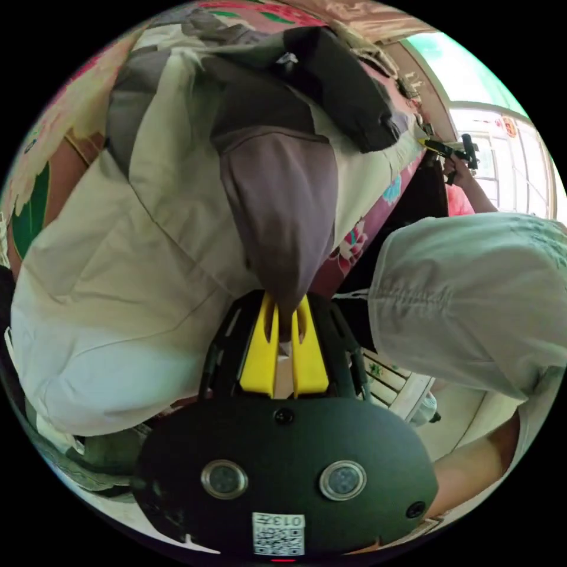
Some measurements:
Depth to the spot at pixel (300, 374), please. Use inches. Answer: 2.6
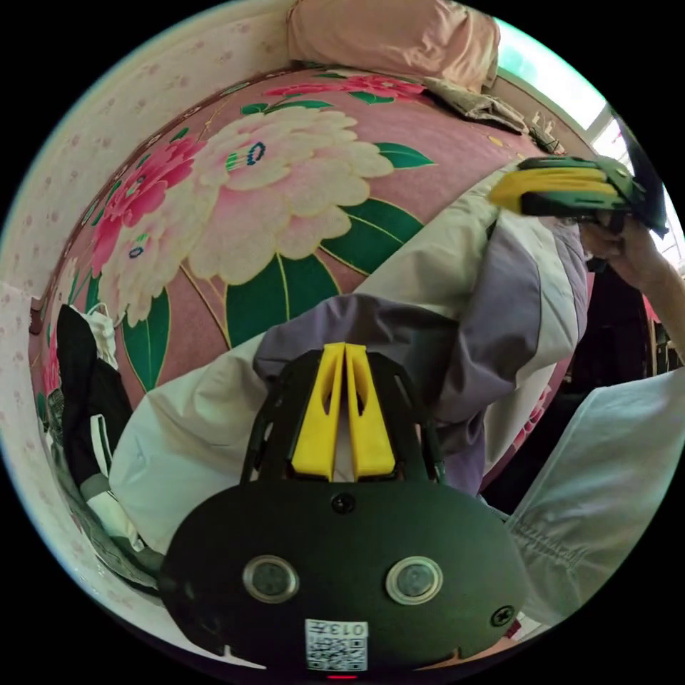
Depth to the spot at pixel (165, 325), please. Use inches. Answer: 8.9
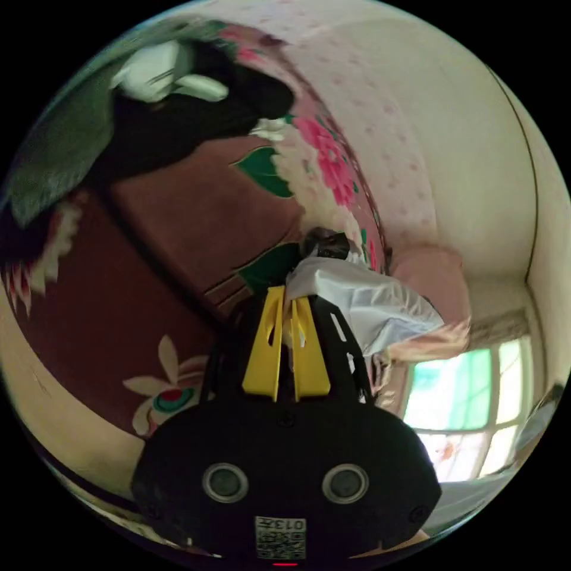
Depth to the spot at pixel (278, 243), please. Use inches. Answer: 11.4
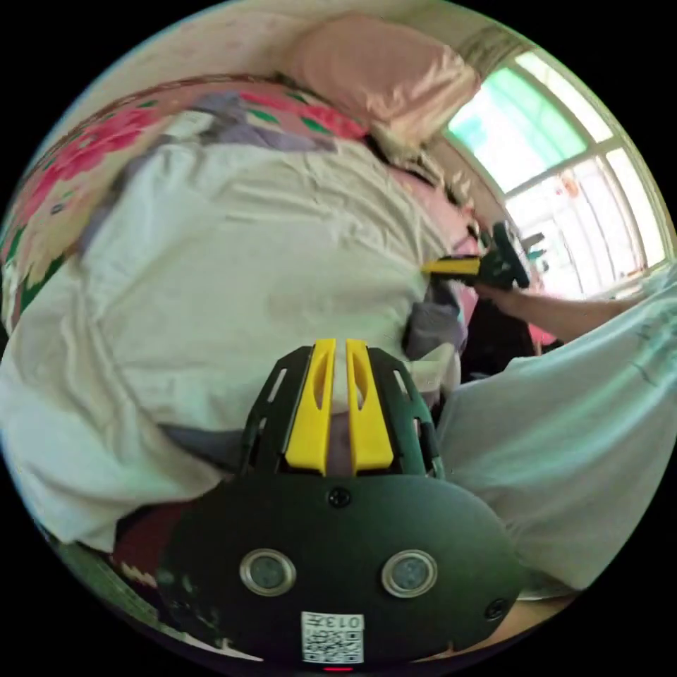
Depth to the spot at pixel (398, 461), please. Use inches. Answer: 2.4
